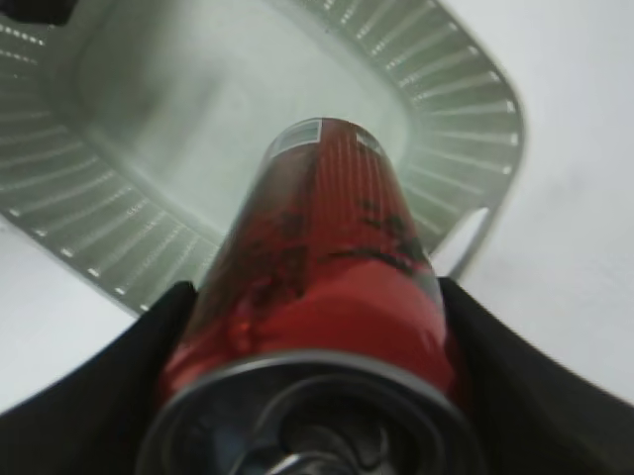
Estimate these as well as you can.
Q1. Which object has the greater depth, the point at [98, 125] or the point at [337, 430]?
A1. the point at [98, 125]

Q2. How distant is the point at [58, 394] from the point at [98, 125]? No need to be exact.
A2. approximately 10 inches

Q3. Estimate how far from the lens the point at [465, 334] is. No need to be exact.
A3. approximately 4 inches

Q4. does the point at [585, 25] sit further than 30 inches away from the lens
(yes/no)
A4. no

